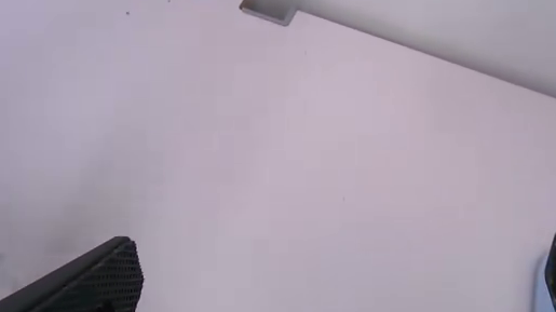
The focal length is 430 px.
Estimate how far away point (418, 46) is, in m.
0.527
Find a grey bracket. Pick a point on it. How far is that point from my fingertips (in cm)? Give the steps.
Where the fingertips would meet: pixel (342, 258), depth ≈ 9.5 cm
Grey bracket: pixel (281, 14), depth ≈ 52.0 cm
Forward = object depth − fingertip depth = 52.0 − 9.5 = 42.5 cm
Right of the fingertips ≈ -7.2 cm
Down from the fingertips ≈ -14.4 cm
Distance = √(forward² + right² + down²) = √(42.5² + (-7.2)² + (-14.4)²) = 45.4 cm
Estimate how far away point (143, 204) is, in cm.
36.9
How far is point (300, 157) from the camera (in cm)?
41.2
